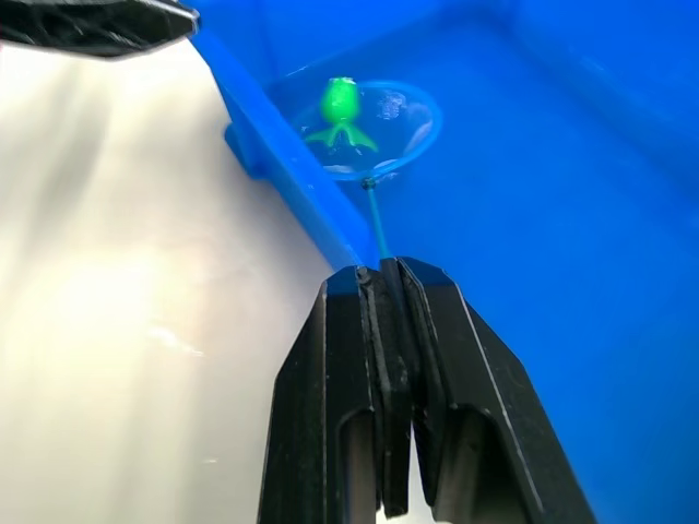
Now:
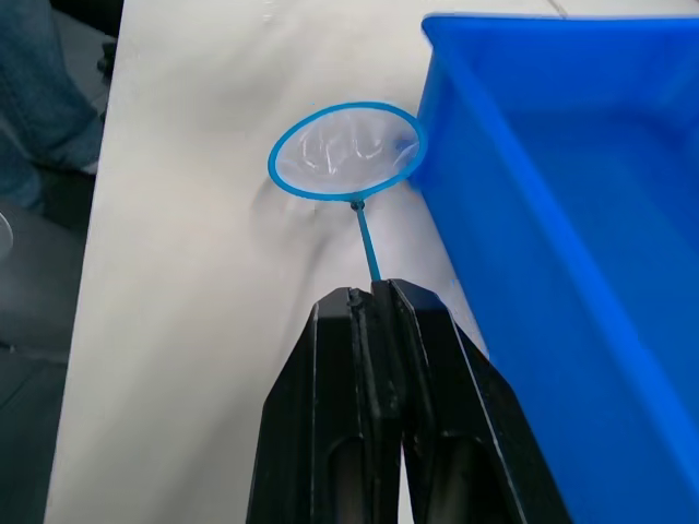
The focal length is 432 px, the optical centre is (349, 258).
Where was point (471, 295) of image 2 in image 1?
hidden
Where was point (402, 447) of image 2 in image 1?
on the gripper
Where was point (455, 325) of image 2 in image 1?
on the gripper
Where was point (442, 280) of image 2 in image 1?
hidden
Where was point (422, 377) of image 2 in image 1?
on the gripper
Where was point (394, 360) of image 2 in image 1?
on the gripper
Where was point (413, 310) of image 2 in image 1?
on the gripper
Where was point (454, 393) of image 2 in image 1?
on the gripper
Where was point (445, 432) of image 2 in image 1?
on the gripper
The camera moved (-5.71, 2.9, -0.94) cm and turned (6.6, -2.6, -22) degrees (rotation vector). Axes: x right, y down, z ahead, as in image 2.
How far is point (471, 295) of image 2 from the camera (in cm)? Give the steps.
In image 1: hidden, so can't triangulate
Depth by eye ~ 21.4 cm
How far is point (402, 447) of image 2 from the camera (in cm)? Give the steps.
In image 1: it moves with the camera, so can't triangulate
Depth by eye ~ 6.3 cm
